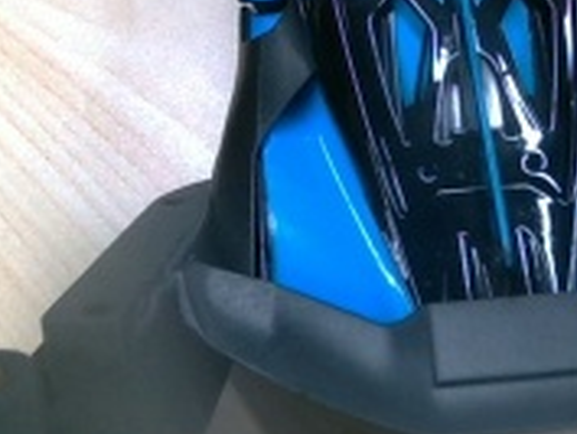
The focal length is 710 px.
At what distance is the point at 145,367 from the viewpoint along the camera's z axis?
0.068 meters

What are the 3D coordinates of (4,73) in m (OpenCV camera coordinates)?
(-0.051, -0.026, 0.139)

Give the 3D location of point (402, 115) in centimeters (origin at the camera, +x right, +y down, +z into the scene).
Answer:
(1.3, -1.1, 7.8)

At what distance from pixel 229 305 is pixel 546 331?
28 mm

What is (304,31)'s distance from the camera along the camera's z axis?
0.094m

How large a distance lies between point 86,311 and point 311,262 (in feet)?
0.066

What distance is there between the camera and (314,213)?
0.072 m

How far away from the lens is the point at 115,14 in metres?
0.142

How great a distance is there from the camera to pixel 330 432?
99 millimetres

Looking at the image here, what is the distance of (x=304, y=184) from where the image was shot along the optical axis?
7.4cm

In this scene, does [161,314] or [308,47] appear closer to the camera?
[161,314]

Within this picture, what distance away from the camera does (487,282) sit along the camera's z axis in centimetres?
6.6

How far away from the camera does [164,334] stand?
0.070 metres

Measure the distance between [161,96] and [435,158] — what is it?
6.7cm

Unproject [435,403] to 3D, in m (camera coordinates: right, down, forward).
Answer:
(0.012, 0.015, 0.057)

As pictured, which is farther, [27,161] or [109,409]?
[27,161]

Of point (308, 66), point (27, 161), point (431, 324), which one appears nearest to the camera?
point (431, 324)

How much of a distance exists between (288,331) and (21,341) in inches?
2.52

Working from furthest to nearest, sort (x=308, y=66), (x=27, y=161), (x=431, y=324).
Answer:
(x=27, y=161)
(x=308, y=66)
(x=431, y=324)

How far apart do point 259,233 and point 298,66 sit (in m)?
0.026

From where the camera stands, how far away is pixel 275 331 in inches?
2.47

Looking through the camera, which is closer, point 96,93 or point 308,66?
point 308,66

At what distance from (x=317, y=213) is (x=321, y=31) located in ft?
0.106
